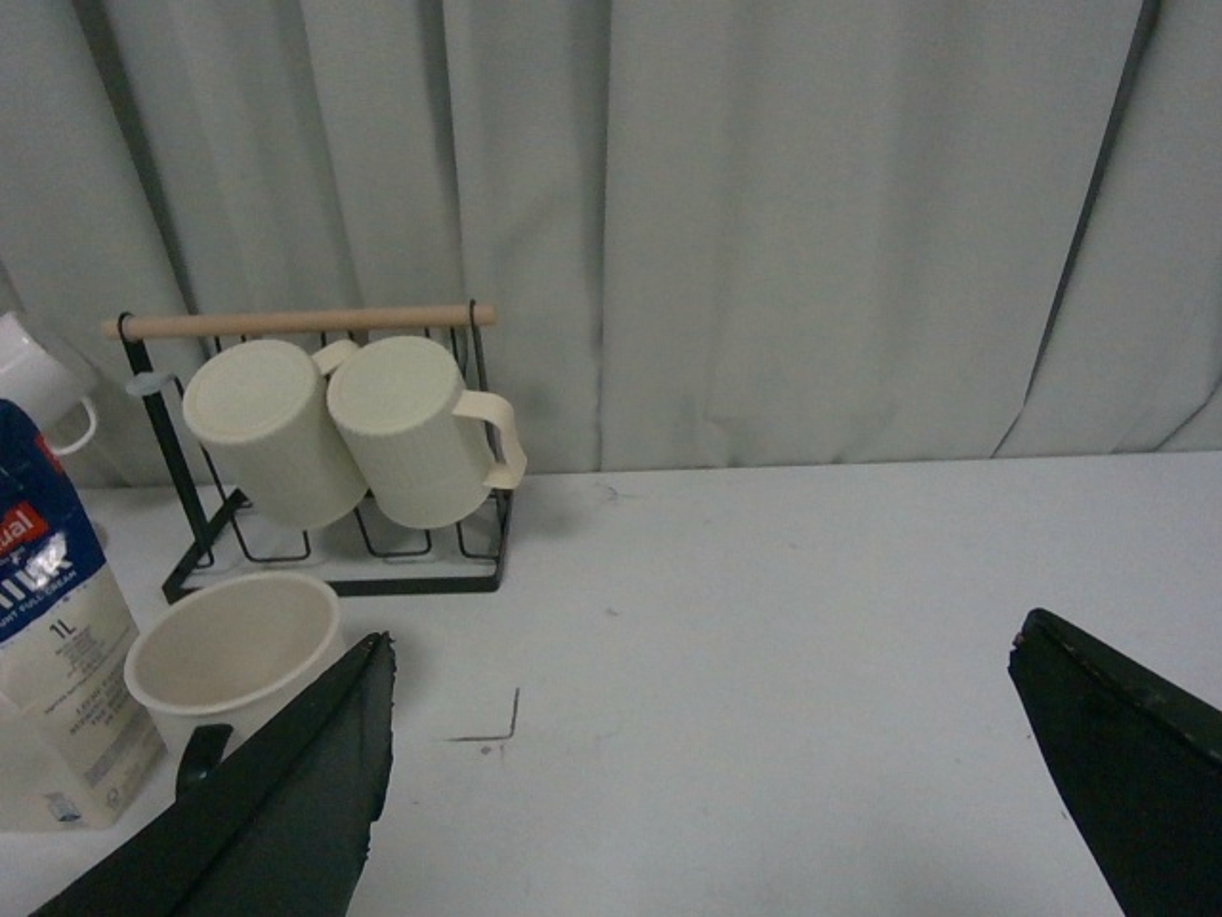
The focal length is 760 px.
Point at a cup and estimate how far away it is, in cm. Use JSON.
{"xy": [231, 640], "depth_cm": 39.6}
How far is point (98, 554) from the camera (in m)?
0.336
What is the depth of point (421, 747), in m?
0.399
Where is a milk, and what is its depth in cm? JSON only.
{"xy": [48, 633], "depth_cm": 31.8}
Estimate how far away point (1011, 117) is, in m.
0.458
